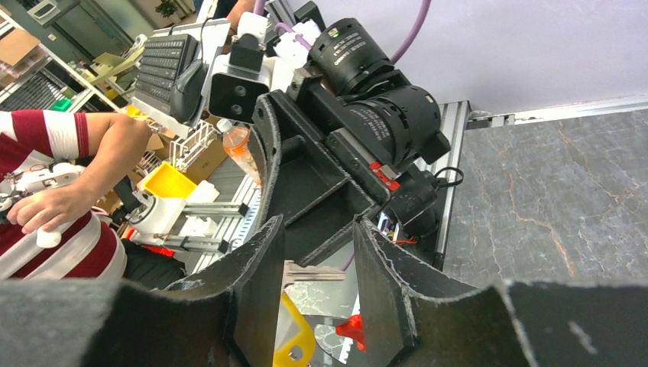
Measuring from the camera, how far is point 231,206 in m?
0.864

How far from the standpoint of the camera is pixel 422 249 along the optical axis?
1.801 ft

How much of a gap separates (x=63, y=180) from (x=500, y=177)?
3.101ft

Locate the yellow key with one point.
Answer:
(296, 330)

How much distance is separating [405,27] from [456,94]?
7.41 inches

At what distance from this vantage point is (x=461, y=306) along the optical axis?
41mm

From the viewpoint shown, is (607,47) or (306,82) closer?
(306,82)

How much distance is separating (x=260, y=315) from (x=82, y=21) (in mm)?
5726

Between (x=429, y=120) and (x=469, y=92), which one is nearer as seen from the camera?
(x=429, y=120)

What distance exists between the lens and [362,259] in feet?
0.371

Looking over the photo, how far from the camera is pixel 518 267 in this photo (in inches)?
18.35

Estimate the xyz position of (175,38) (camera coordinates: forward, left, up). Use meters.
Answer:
(0.596, 0.267, 0.265)

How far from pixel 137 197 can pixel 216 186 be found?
5.359 ft

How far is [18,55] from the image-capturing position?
2.636 metres

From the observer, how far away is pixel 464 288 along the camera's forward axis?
0.229ft

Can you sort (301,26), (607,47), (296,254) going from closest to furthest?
(296,254) < (301,26) < (607,47)

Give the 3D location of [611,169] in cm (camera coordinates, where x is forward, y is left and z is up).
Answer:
(48.4, -42.8, 2.3)

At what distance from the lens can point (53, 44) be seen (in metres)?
4.154
